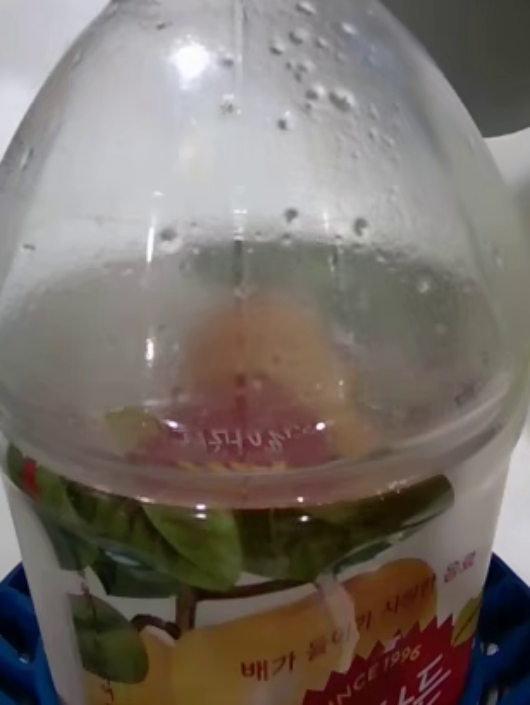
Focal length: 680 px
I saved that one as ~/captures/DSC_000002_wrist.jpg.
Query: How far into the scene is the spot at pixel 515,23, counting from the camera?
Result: 32.8 centimetres.
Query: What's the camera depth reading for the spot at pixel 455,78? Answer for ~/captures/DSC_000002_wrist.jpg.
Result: Approximately 37.3 centimetres.
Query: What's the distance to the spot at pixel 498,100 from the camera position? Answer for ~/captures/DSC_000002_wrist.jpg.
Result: The depth is 38.9 centimetres.
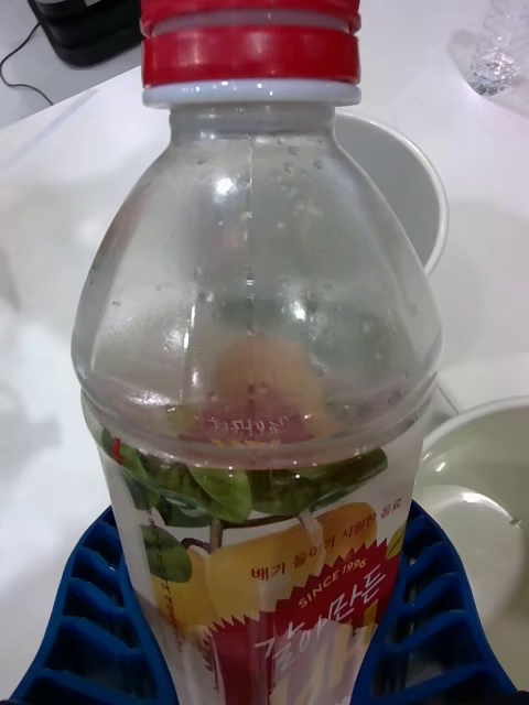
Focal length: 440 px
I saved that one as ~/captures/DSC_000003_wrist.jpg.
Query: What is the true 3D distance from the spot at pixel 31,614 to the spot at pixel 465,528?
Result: Best guess: 43.4 centimetres.
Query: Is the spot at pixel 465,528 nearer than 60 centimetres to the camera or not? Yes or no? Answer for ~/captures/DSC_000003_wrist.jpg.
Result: Yes
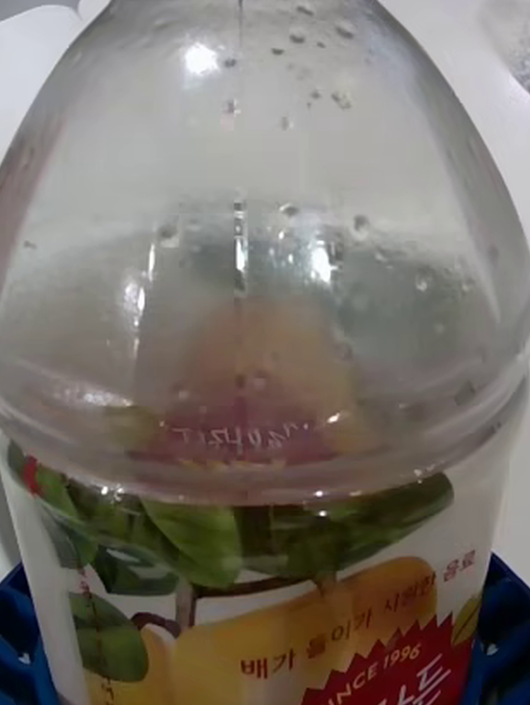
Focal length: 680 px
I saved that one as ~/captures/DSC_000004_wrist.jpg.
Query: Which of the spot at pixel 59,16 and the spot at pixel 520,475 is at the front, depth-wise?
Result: Should be the spot at pixel 520,475.
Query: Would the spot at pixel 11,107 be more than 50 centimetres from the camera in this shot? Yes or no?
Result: Yes
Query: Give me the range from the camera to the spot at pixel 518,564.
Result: It's roughly 45.3 centimetres from the lens.
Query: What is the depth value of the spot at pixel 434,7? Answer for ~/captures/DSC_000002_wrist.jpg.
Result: The camera is 32.7 centimetres from the spot at pixel 434,7.
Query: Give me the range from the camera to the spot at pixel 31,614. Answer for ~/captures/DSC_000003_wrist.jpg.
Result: It's roughly 42.9 centimetres from the lens.
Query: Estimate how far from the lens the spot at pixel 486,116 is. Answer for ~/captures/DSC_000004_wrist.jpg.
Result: The depth is 63.0 centimetres.
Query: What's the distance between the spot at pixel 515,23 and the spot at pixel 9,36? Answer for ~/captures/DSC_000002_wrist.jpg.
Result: 41.8 centimetres
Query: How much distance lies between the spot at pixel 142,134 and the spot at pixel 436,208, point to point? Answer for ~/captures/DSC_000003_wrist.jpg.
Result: Looks like 55.9 centimetres.
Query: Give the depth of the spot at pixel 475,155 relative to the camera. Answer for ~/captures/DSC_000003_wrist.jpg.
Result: 60.0 centimetres from the camera.
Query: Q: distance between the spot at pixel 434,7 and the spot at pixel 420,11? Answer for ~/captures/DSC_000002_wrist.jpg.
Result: Straight line: 0.7 centimetres.
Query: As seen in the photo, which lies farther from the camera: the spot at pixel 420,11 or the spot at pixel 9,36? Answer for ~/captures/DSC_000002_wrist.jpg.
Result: The spot at pixel 9,36, by depth.
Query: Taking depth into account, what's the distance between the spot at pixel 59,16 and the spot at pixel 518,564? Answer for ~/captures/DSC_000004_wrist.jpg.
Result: Somewhere around 69.0 centimetres.
